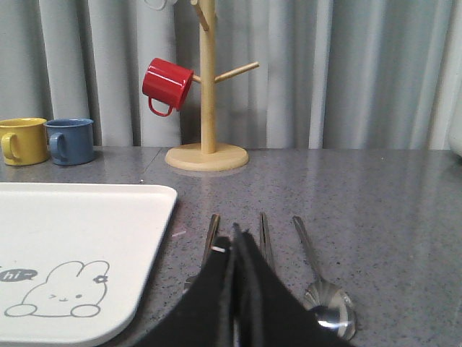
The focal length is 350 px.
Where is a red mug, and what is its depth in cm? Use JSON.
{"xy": [167, 81], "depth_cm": 55.4}
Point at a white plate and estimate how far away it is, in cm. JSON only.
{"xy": [79, 243], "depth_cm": 35.1}
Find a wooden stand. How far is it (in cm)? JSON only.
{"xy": [207, 155], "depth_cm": 63.3}
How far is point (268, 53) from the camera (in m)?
0.680
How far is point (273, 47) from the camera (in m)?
0.664
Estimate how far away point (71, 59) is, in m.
0.674
